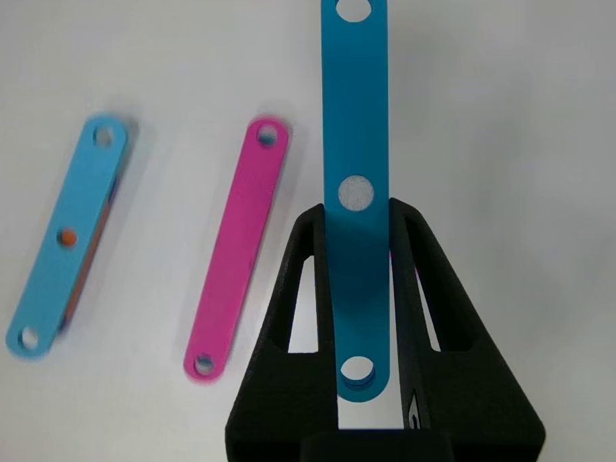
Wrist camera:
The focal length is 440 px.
(1) Tell me how far into the scene the darker blue bar at (x=354, y=123) sits, measured from the camera.
Solution: 12.3 centimeters.
(2) Tell me the distance from the camera to pixel (x=301, y=69).
Solution: 21.5 centimeters.
(3) Distance of the darker blue bar at (x=354, y=123) relative to pixel (x=250, y=313)?
Solution: 12.6 centimeters.
(4) Could you estimate how far pixel (x=582, y=439) is from the camera?
Solution: 22.2 centimeters.
(5) Say the depth of pixel (x=608, y=50).
Solution: 21.8 centimeters.
(6) Measure how far pixel (x=608, y=50) and pixel (x=546, y=396) are from each other.
Solution: 18.0 centimeters.
